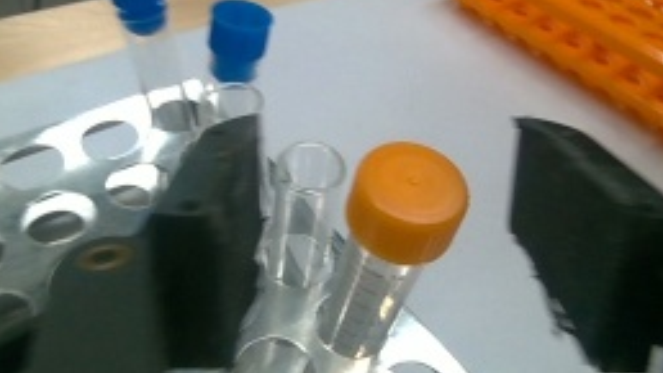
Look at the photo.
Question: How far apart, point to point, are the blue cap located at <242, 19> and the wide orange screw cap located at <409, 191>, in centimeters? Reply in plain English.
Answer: Straight-line distance, the blue cap located at <242, 19> to the wide orange screw cap located at <409, 191>: 7.1 cm.

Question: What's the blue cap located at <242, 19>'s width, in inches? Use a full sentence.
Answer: The real width of the blue cap located at <242, 19> is roughly 0.6 in.

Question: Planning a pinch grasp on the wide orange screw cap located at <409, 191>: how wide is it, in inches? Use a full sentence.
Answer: The wide orange screw cap located at <409, 191> has a width of 0.7 in.

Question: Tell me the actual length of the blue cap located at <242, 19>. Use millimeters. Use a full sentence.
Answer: Along its longest axis, the blue cap located at <242, 19> measures 21 mm.

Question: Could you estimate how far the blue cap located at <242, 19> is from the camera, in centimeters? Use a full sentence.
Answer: The blue cap located at <242, 19> has a depth from the camera of 14.3 cm.

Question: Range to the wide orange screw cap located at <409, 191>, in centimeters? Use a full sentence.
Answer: The range from the camera to the wide orange screw cap located at <409, 191> is 9.7 cm.

